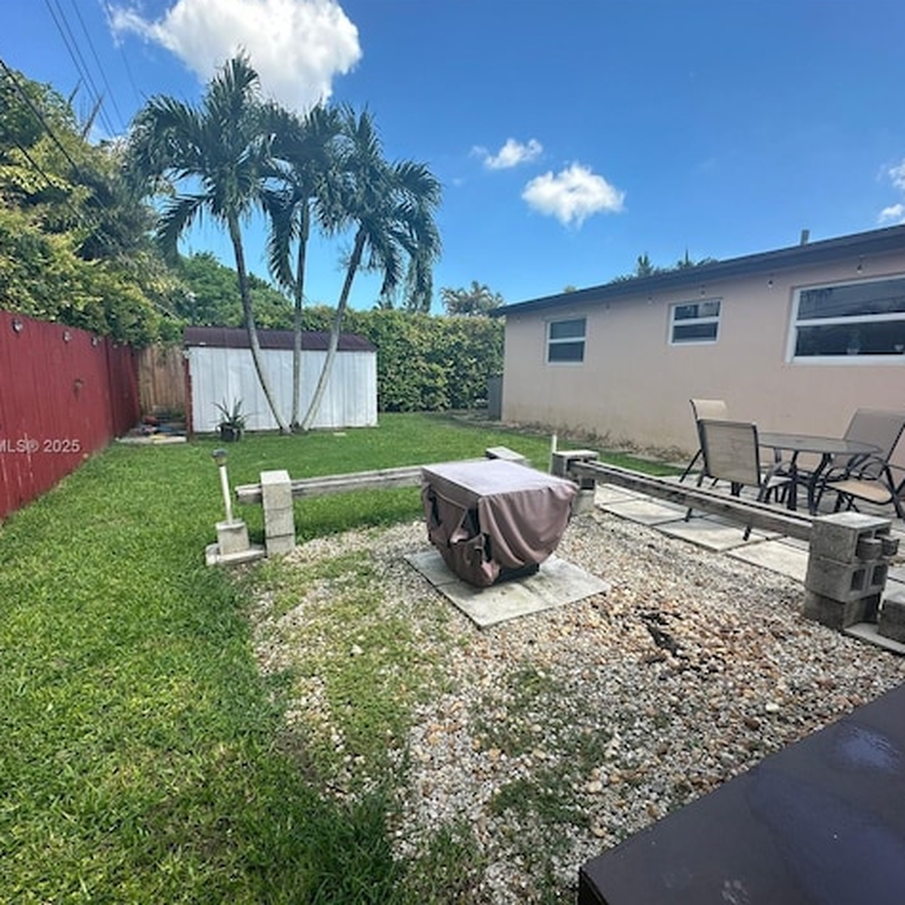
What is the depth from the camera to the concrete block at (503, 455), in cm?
433.6
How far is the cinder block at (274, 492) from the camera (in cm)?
378.3
